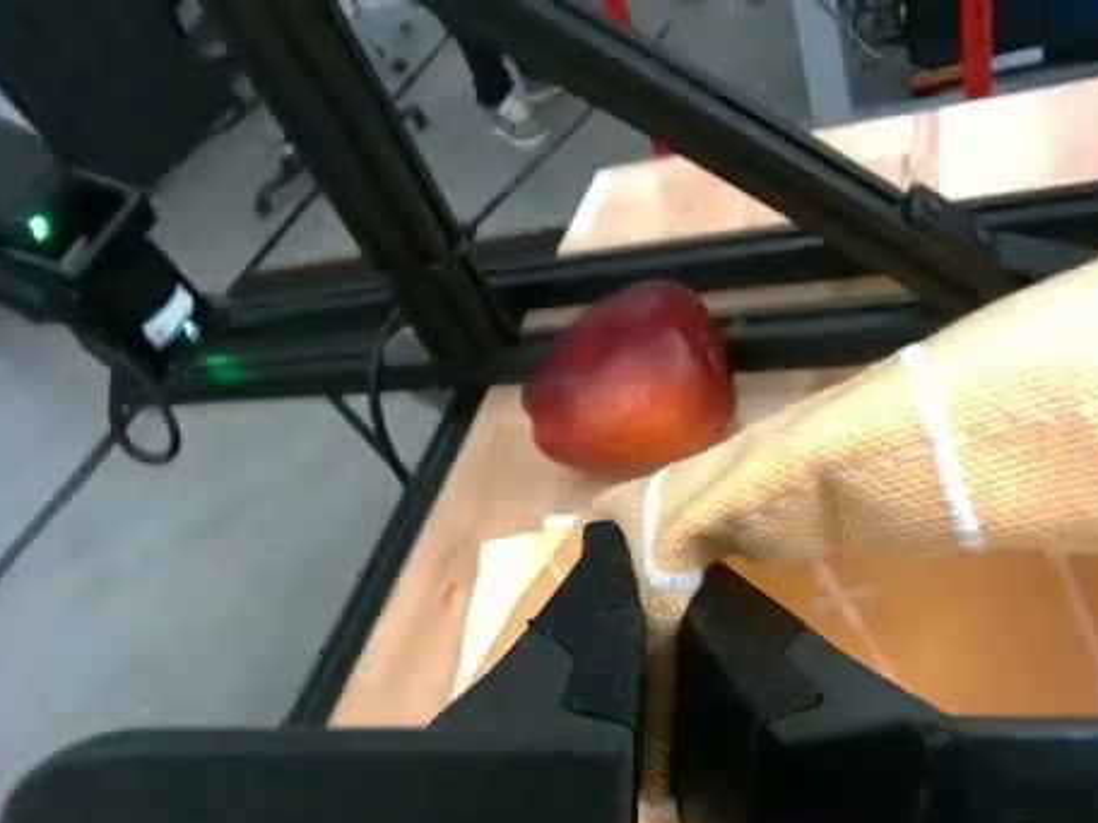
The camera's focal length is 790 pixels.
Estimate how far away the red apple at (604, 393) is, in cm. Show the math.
True span: about 7.6 cm
Edges: (530, 425), (723, 344)
Apparent span = sqrt((723 - 530)^2 + (425 - 344)^2) = 209 px
Depth = focal length * true span / apparent span = 790 * 7.6 / 209 = 28.7 cm
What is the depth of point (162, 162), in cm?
322.8
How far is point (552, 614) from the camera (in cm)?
7.8
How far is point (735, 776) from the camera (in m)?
0.065
